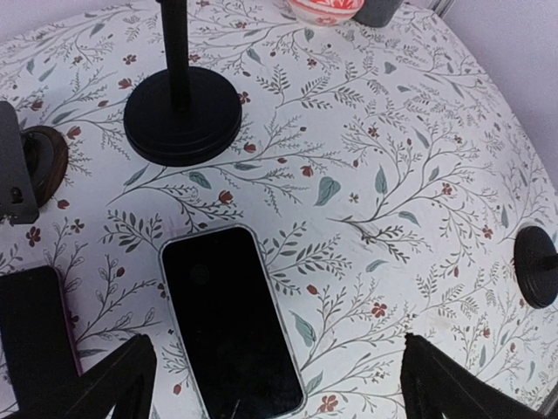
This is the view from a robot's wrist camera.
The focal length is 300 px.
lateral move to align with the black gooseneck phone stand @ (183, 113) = 3.3 in to the left
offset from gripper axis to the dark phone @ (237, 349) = 1.1 in to the left, 3.4 in down
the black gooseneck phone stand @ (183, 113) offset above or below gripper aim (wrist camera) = 2.2 in up
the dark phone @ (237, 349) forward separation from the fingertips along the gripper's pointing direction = 2.6 in
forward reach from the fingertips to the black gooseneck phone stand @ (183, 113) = 7.6 in
